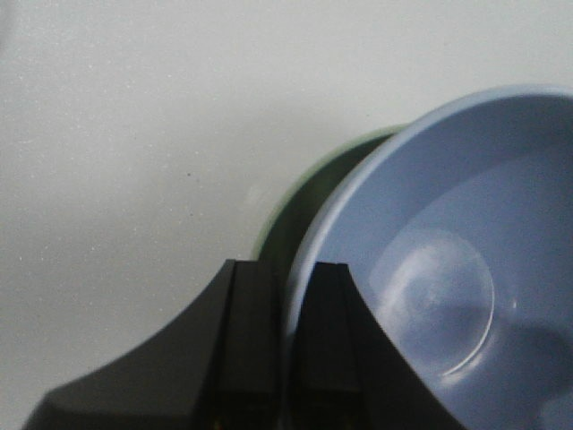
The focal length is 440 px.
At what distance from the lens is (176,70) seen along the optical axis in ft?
0.647

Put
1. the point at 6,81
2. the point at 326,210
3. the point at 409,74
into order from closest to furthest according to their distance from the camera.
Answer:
the point at 326,210 < the point at 6,81 < the point at 409,74

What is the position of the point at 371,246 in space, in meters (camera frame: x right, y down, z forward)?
(0.029, 0.018, 0.152)

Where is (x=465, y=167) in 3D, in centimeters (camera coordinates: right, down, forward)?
(5.8, -0.9, 14.5)

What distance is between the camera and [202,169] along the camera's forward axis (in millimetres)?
199

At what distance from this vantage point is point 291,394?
0.269 feet

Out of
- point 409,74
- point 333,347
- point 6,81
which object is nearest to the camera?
point 333,347

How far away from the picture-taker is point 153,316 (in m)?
0.197

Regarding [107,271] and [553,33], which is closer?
[107,271]

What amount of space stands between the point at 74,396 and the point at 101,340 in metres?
0.146

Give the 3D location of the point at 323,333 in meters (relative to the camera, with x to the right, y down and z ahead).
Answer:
(0.007, 0.027, 0.086)

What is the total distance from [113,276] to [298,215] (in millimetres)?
87

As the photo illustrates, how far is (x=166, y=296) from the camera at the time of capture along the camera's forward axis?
198mm

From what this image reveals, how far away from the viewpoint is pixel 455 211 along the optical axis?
0.159 meters

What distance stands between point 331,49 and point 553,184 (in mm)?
112

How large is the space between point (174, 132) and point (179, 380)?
14.6cm

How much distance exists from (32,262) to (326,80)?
15.3cm

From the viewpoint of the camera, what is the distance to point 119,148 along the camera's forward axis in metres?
0.194

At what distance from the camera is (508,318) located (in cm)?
16.8

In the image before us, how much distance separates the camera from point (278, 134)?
20.4 cm

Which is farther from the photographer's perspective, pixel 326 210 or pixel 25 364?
pixel 25 364

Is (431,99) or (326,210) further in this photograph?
(431,99)

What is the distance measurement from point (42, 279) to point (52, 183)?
0.041 m
